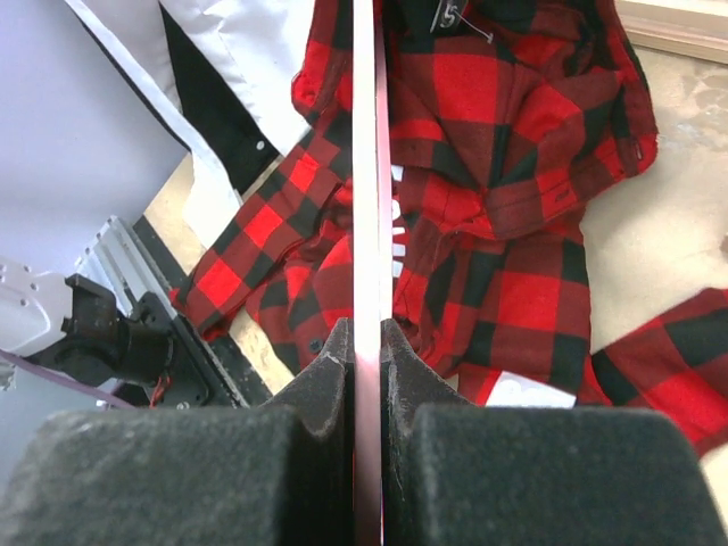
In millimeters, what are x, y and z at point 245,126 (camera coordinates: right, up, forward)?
(-165, 198, 578)

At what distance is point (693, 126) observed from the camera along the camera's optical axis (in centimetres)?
33.1

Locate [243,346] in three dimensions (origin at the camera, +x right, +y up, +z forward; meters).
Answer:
(-0.137, -0.072, 0.480)

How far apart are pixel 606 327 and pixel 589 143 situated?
128 mm

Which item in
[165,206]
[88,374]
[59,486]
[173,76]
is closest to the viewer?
[59,486]

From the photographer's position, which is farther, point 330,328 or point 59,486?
point 330,328

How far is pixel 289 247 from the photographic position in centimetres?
45.2

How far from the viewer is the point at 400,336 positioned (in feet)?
0.407

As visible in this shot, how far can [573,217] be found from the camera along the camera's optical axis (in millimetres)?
325

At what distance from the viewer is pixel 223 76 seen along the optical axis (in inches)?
19.68

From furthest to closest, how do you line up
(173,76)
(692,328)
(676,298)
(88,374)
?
(173,76)
(88,374)
(676,298)
(692,328)

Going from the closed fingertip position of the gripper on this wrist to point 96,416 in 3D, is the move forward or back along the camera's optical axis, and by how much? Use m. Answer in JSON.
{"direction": "back", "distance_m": 0.115}

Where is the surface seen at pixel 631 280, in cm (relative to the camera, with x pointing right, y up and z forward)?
(18.6, -0.1, 31.7)

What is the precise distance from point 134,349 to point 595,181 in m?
0.458

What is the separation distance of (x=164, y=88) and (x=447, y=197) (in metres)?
0.404

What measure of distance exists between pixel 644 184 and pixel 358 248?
0.306 m

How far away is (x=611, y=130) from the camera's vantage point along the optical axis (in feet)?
0.985

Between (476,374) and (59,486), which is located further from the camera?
(476,374)

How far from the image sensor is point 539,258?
30.7 cm

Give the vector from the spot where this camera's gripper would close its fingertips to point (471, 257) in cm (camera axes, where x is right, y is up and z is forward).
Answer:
(6.7, 3.0, 14.7)

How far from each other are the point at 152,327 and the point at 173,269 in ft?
0.284

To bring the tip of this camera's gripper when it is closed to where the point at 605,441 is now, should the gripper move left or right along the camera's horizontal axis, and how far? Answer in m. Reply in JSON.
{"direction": "right", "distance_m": 0.019}

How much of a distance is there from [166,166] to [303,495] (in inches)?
29.38

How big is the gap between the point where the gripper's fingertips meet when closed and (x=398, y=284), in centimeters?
15.2

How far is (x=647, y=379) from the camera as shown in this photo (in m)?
0.278

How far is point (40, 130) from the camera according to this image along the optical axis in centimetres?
56.8

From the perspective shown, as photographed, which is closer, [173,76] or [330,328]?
[330,328]
